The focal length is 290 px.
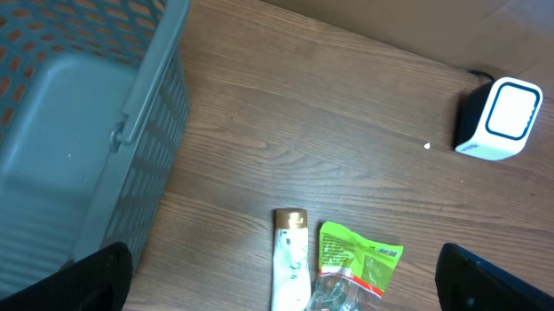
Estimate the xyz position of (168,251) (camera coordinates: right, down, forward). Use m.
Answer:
(-0.165, 0.146, 0.437)

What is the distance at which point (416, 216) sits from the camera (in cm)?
49.3

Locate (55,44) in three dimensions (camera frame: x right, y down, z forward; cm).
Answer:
(-33.7, -16.9, 44.0)

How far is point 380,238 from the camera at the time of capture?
1.572ft

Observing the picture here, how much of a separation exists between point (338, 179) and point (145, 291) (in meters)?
0.35

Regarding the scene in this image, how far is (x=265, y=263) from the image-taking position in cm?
45.1

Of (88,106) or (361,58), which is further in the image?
(361,58)

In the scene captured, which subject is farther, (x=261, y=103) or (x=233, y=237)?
(x=261, y=103)

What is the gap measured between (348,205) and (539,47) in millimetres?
393

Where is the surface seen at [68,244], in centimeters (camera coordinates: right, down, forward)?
(-30.6, 13.1, 42.2)

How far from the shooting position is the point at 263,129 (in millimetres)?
485

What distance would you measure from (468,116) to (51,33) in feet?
2.21

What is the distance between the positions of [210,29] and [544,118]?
2.168 feet

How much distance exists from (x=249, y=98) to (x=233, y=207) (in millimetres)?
184

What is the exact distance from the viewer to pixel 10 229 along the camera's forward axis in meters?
0.42

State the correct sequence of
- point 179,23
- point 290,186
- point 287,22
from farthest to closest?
point 287,22 → point 290,186 → point 179,23

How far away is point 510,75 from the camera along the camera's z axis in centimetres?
53.1

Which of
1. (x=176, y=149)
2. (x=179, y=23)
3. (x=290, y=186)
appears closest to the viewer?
(x=179, y=23)

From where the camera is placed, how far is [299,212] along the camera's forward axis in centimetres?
43.4

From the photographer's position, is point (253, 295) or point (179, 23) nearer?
point (179, 23)

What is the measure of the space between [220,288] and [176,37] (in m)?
0.36

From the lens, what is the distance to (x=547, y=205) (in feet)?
1.73

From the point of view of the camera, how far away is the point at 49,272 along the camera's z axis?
413 mm
